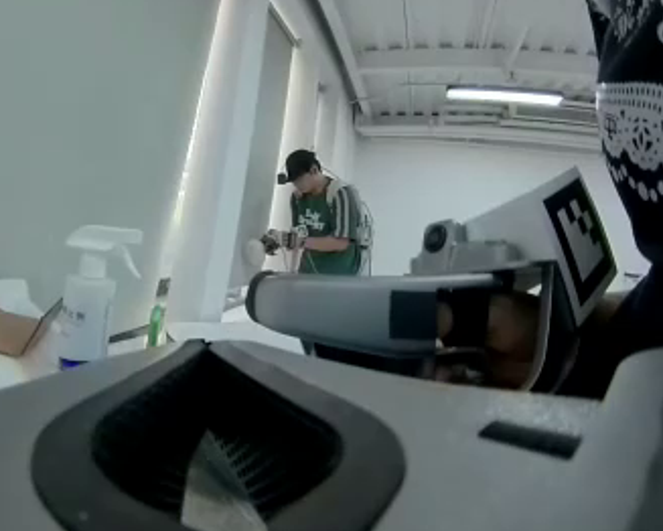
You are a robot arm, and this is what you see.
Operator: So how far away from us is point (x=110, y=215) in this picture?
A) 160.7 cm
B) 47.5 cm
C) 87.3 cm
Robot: C
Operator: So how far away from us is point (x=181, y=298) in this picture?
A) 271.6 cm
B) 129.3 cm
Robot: B
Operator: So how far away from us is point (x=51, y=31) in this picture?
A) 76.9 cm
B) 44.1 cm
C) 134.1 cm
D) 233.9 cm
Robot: B
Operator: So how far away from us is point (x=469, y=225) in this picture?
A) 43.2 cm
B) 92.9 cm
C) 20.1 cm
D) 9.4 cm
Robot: C
